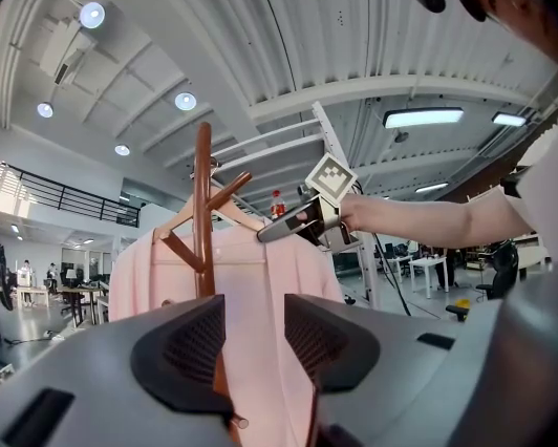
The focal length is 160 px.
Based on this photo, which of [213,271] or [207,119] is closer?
[213,271]

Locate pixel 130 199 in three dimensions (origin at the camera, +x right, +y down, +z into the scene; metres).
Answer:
(-5.798, -0.938, 4.635)

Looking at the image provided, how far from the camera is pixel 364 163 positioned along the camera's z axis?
290.3 centimetres

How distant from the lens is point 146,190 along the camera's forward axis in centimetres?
497.2

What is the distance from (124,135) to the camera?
364.7 centimetres

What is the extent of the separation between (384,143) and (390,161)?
0.862 m

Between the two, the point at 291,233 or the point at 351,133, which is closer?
the point at 291,233

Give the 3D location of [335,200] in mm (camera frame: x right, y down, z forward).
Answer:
(87, -34, 240)

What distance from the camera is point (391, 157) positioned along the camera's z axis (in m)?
2.824

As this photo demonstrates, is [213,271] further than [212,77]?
No

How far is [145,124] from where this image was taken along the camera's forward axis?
143.73 inches

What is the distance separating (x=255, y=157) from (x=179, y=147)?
590.6 centimetres

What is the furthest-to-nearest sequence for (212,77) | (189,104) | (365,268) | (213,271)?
(189,104) → (212,77) → (365,268) → (213,271)

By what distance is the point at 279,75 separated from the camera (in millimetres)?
1124

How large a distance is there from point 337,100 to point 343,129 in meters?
0.745

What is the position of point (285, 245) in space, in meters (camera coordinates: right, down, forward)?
(0.012, 0.037, 0.272)

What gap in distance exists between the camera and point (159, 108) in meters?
3.361

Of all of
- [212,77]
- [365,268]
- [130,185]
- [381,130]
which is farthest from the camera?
[130,185]

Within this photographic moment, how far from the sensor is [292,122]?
171.3 centimetres

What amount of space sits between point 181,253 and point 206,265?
6.0 cm

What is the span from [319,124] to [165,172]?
6992mm

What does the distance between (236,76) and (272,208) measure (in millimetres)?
1331

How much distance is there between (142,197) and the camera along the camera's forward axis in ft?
16.166
